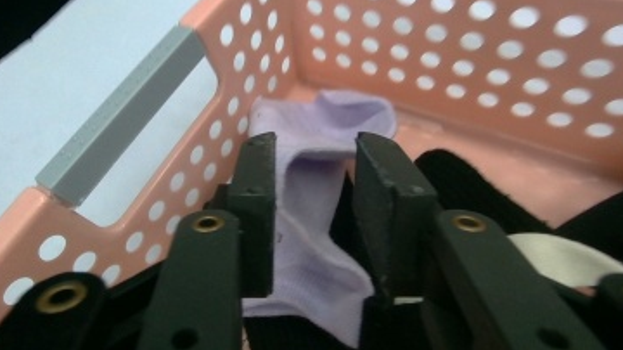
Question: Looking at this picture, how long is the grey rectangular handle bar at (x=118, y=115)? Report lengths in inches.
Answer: That's around 3.0 inches.

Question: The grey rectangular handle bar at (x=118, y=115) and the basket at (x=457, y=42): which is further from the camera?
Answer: I think the basket.

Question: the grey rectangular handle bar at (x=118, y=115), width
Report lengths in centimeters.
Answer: That'd be about 1.6 centimeters.

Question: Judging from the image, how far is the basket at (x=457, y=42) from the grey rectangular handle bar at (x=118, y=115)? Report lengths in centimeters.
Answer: Around 13.9 centimeters, point to point.

